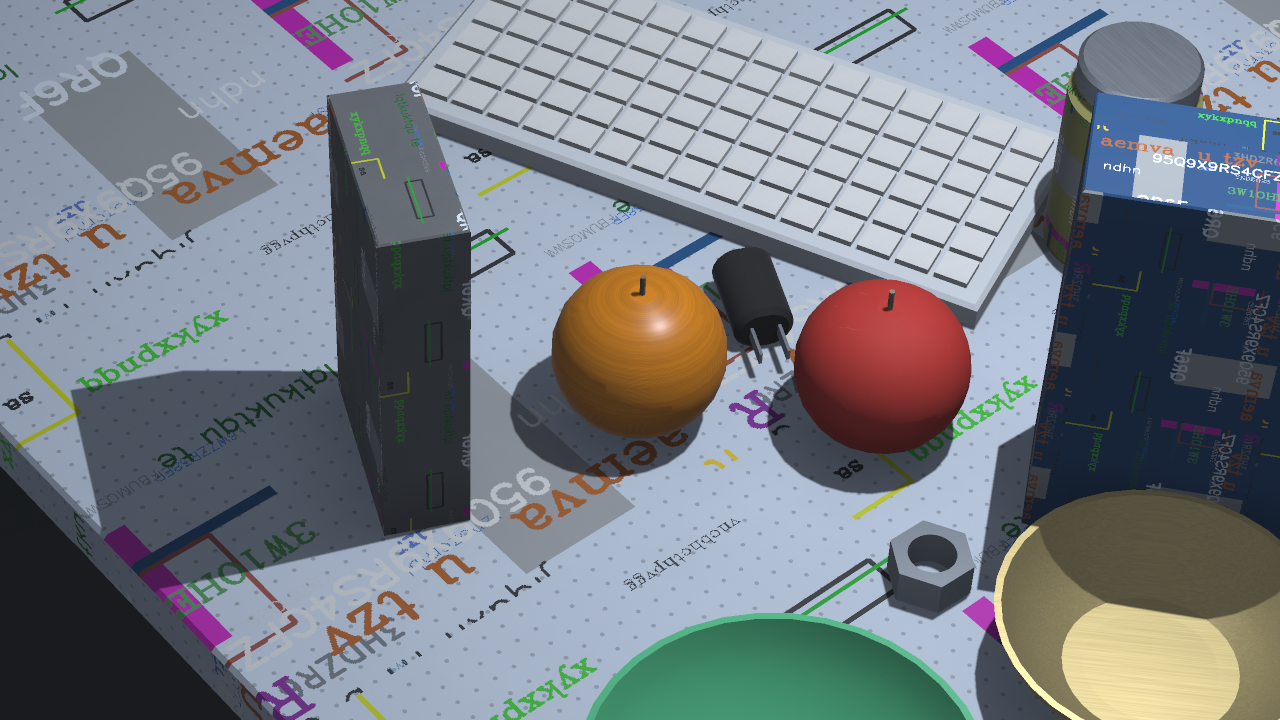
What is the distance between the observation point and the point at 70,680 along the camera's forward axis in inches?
86.52

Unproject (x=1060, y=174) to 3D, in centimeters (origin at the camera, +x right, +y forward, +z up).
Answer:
(19.0, 147.8, 8.4)

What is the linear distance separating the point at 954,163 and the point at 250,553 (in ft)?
1.287

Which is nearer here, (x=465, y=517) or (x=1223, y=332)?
(x=1223, y=332)

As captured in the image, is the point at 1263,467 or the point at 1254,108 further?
the point at 1254,108

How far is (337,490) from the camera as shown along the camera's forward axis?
1.398 meters

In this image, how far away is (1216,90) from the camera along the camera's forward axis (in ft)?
5.254

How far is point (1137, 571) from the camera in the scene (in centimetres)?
137.0

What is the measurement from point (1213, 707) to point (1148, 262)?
0.189 metres

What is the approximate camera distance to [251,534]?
1.379m

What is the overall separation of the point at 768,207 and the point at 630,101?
0.098 m

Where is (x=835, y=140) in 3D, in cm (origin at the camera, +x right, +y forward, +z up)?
(9.2, 154.0, 10.3)

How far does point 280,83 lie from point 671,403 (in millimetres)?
309

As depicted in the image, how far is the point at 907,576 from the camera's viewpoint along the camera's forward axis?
1.355 m

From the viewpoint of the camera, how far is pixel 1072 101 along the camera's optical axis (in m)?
1.449

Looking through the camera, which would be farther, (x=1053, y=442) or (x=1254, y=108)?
(x=1254, y=108)

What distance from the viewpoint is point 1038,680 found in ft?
4.324
